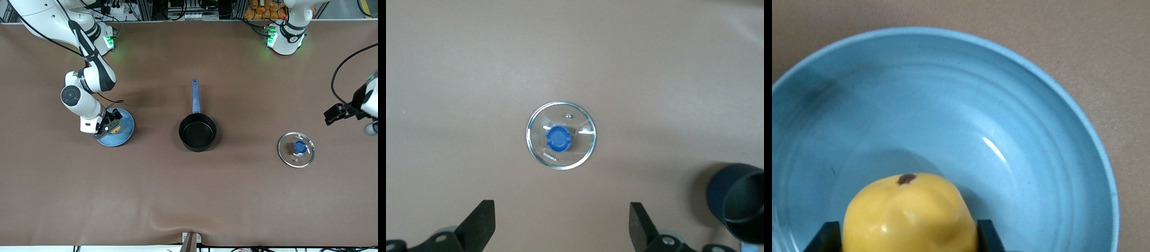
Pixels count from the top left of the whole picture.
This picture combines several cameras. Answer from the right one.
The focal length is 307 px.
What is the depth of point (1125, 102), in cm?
16.2
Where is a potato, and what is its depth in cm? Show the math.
Location: (908, 227)
Opposite edges: (842, 246), (977, 250)
Span in pixels = sqrt((977 - 842)**2 + (250 - 246)**2) = 135 px
Actual span ~ 6.0 cm
Distance = focal length * actual span / span in pixels = 307 * 6.0 / 135 = 13.6 cm
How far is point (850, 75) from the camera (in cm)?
15.3
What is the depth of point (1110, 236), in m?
0.137
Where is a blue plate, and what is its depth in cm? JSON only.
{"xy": [926, 108], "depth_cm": 15.9}
